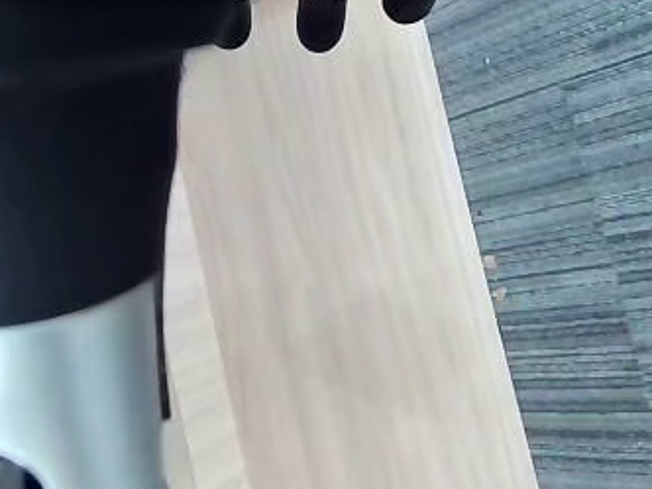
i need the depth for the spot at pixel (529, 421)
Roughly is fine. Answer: 67 cm
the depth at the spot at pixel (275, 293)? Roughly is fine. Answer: 72 cm
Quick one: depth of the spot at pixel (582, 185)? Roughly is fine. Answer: 61 cm
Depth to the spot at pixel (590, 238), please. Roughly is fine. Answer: 61 cm
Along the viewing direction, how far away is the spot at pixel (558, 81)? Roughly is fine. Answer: 60 cm
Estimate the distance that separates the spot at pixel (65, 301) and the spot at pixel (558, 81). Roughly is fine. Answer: 62 cm
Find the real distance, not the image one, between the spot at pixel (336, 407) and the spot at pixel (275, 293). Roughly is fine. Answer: 14 cm
